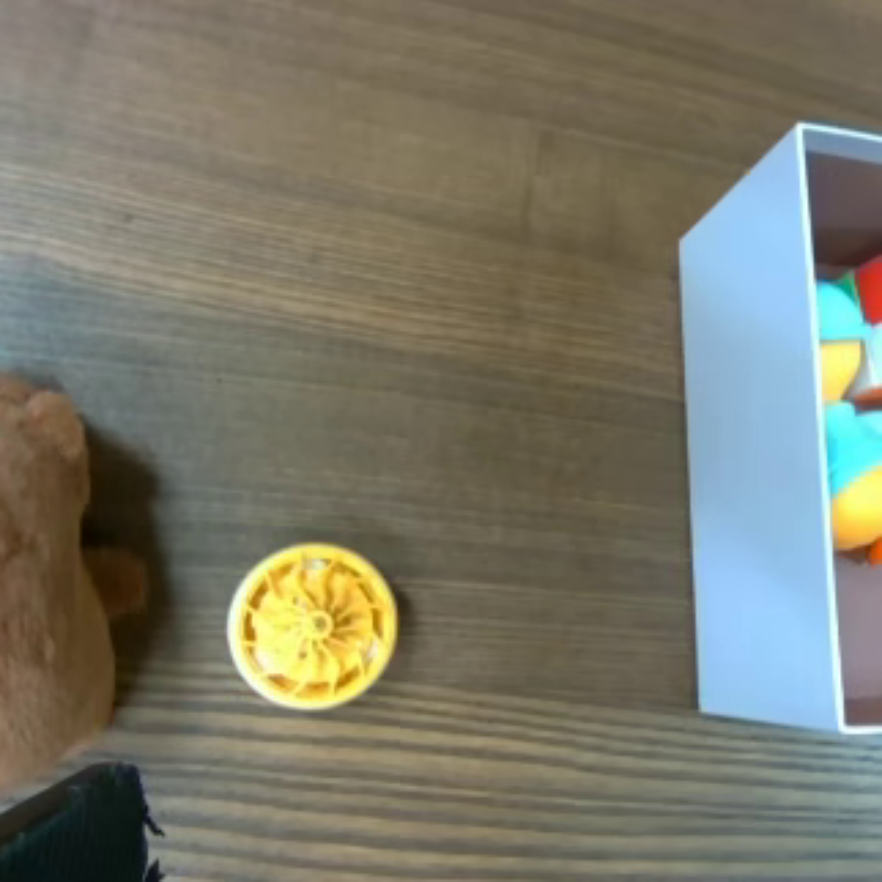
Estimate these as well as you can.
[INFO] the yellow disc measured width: 5.0 cm
